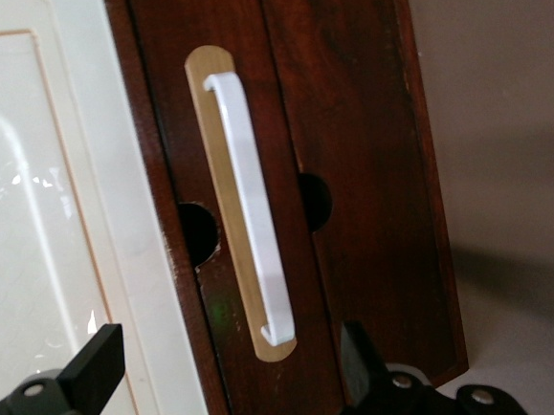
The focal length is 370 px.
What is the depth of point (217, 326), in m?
0.237
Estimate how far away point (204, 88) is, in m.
0.219
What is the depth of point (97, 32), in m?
0.207
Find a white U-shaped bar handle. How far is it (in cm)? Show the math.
Position in the image: (248, 205)
Endpoints: (220, 74), (283, 342)
Size in the image = √((283 - 220)² + (342 - 74)²) = 275 px
True size ≈ 15.7 cm
Depth = focal length · true size / size in the image = 370 · 15.7 / 275 = 21.1 cm
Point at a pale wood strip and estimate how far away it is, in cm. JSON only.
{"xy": [219, 138], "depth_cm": 22.1}
